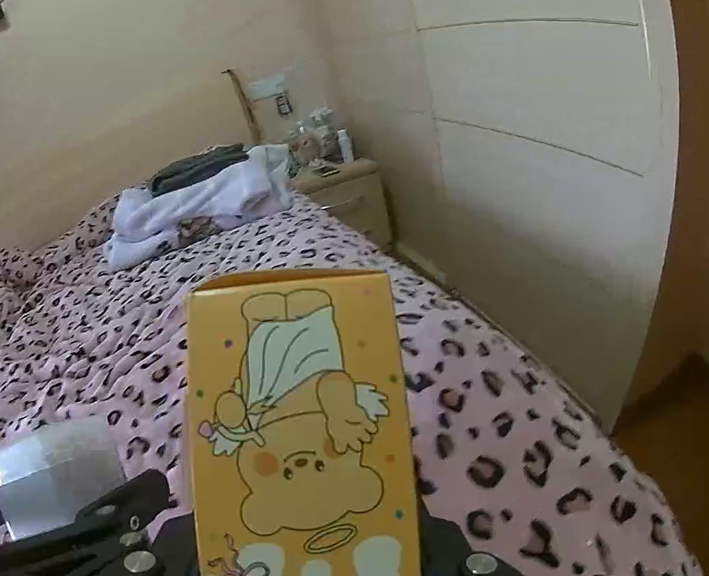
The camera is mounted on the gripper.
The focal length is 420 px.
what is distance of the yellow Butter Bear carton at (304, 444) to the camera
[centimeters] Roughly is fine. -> 8 cm.
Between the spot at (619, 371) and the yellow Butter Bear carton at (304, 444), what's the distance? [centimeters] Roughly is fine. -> 105 cm.
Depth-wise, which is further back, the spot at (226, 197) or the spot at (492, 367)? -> The spot at (226, 197).
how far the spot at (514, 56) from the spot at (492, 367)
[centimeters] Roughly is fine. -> 77 cm.
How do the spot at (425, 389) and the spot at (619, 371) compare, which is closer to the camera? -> The spot at (425, 389).
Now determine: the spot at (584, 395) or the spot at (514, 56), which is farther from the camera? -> The spot at (584, 395).
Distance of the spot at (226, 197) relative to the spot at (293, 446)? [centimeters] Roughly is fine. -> 106 cm.
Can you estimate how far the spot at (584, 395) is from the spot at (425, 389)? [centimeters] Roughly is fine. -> 83 cm.
